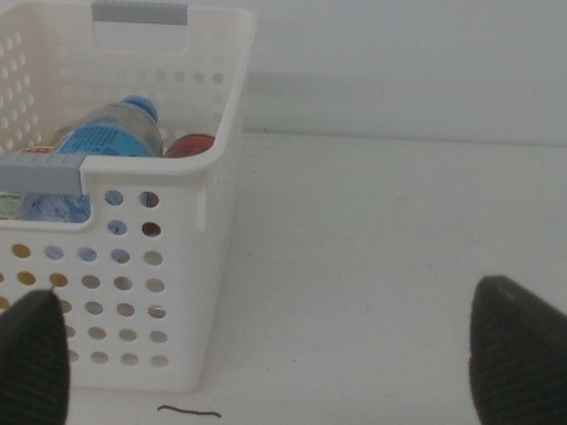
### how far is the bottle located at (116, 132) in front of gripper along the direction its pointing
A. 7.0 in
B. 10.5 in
B.

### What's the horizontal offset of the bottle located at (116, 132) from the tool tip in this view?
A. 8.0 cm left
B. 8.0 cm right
A.

